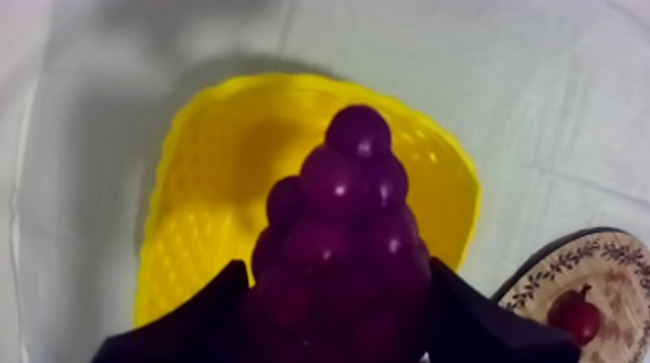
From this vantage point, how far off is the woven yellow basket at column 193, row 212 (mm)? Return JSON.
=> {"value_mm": 276}
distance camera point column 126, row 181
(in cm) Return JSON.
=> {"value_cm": 31.6}
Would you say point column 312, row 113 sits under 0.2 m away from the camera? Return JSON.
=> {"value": false}
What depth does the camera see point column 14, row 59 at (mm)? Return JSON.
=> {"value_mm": 276}
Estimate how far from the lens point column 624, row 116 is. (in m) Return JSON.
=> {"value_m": 0.317}
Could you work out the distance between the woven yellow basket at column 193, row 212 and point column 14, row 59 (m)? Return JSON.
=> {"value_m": 0.273}
